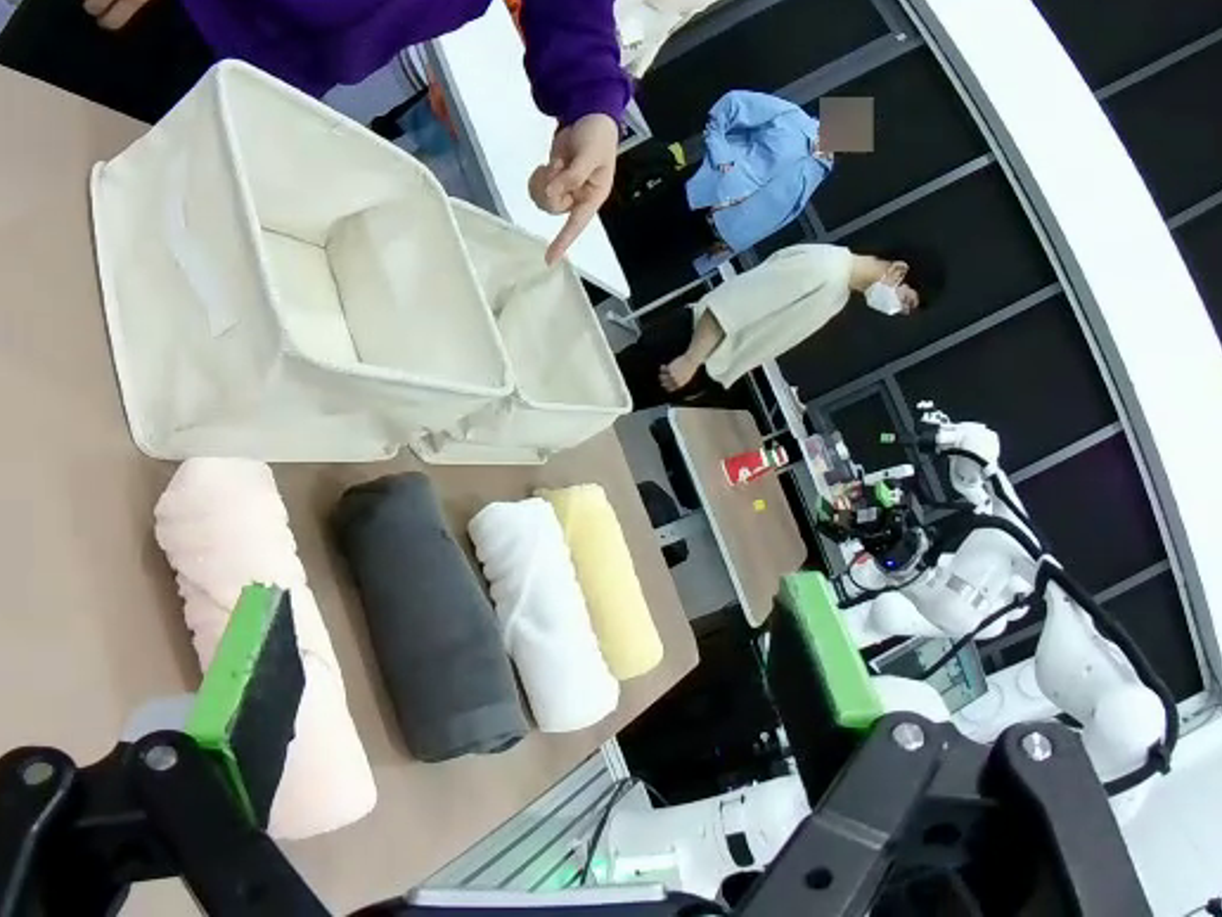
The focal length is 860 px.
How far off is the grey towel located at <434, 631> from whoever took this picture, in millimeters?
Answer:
Estimated at 563 mm.
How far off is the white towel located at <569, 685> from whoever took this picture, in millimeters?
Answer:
Estimated at 697 mm.
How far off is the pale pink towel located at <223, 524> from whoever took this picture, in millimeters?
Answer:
Estimated at 439 mm.
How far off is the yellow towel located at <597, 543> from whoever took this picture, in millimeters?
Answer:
Estimated at 902 mm.
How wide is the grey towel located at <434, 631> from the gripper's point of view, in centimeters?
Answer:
The grey towel located at <434, 631>: about 8.6 cm.
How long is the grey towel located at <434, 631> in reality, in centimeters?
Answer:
It measures roughly 19.9 cm.
